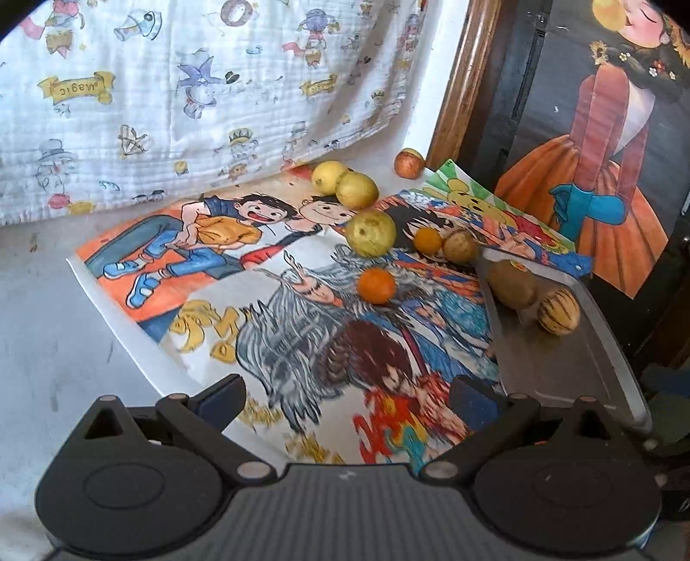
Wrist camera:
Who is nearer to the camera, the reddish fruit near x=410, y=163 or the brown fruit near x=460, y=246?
the brown fruit
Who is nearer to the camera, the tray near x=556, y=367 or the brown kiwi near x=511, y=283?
the tray
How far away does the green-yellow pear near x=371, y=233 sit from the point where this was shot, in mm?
about 307 mm
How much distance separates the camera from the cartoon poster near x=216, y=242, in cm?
about 29.9 cm
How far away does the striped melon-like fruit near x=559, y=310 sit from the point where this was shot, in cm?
about 27.4 cm
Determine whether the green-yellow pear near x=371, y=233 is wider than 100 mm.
no
